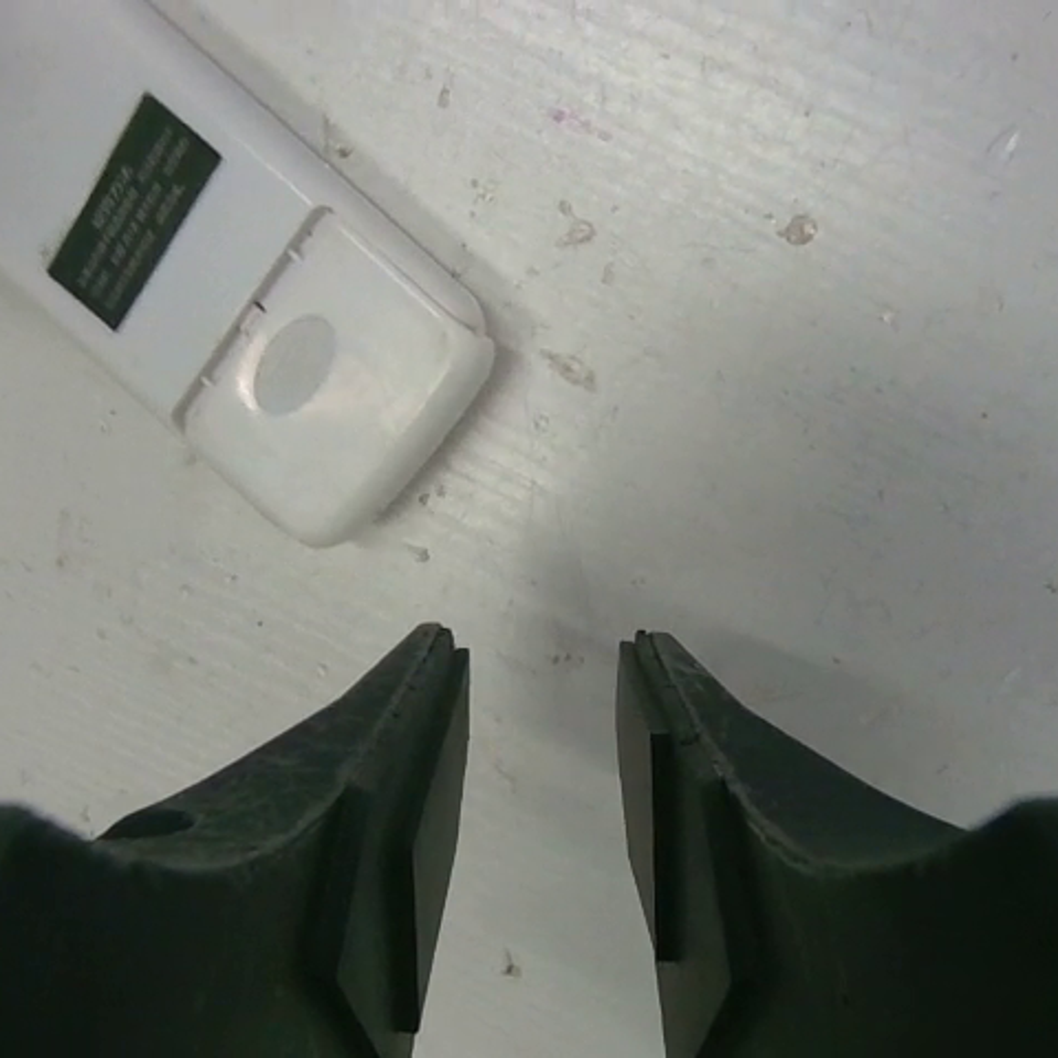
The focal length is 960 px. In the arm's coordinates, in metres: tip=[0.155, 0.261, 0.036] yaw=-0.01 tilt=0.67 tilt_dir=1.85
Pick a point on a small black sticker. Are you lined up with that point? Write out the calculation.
Small black sticker: at (159, 164)
Where the gripper would land if it went straight down: (579, 587)
Error right in the picture: about -0.069 m
Error up in the picture: about 0.074 m
Picture right, in the arm's axes = (cos(yaw), sin(yaw)) = (cos(-0.01), sin(-0.01)) = (1.000, -0.010)
Picture up, in the arm's axes = (-sin(yaw), cos(yaw)) = (0.010, 1.000)
Move = error right * picture right + error up * picture up = -0.069 * (1.000, -0.010) + 0.074 * (0.010, 1.000) = (-0.068, 0.075) m
New position = tip + move = (0.155, 0.261) + (-0.068, 0.075) = (0.087, 0.336) m
Length of the move = sqrt((-0.068)^2 + 0.075^2) = 0.101 m
Lined up (within 0.02 m)? 0.101 >= 0.02, so no
